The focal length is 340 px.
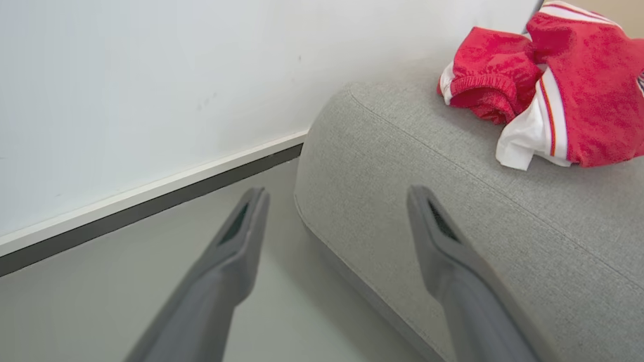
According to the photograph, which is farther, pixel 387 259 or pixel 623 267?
pixel 387 259

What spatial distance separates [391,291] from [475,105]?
0.251 metres

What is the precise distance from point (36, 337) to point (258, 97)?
49.0 centimetres

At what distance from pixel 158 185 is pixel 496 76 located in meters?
0.541

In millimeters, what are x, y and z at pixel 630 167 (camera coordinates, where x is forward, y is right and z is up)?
(344, 327, 14)

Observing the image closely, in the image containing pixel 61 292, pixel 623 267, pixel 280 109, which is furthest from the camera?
pixel 280 109

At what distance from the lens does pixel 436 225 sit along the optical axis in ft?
0.296

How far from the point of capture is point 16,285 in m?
0.489

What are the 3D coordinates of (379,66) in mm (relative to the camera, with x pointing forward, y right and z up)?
(863, 148, 294)

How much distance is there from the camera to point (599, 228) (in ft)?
0.985

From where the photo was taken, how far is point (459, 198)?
351mm

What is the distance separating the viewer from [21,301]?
0.475m

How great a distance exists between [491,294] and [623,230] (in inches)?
13.04

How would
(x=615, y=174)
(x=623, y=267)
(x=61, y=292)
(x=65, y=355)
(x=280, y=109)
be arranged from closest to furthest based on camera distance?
(x=623, y=267) < (x=615, y=174) < (x=65, y=355) < (x=61, y=292) < (x=280, y=109)

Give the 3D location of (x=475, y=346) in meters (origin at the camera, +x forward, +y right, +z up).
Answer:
(0.063, 0.029, -0.031)

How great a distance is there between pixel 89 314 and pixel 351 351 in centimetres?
37.7

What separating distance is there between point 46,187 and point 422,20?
869 mm

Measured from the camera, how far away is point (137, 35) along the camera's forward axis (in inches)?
17.51

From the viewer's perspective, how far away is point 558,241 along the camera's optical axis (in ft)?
1.002

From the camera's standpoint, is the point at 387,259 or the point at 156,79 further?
the point at 156,79

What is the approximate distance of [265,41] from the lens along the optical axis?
0.589 m

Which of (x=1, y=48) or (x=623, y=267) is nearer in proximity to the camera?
(x=623, y=267)

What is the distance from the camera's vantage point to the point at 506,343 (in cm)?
5.9
